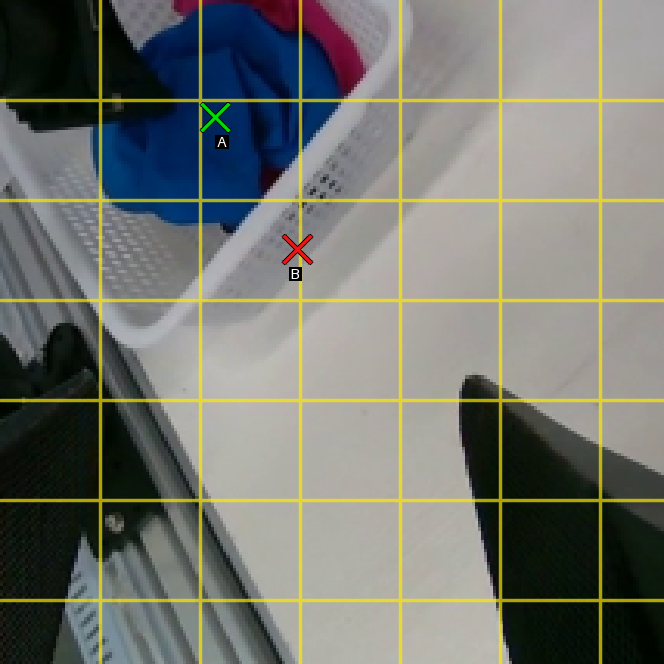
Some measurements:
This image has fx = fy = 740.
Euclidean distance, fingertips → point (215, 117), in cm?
Approximately 37.0cm
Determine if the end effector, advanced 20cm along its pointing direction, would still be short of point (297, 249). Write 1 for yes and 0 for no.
1
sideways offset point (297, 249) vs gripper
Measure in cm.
Right by 0.8cm
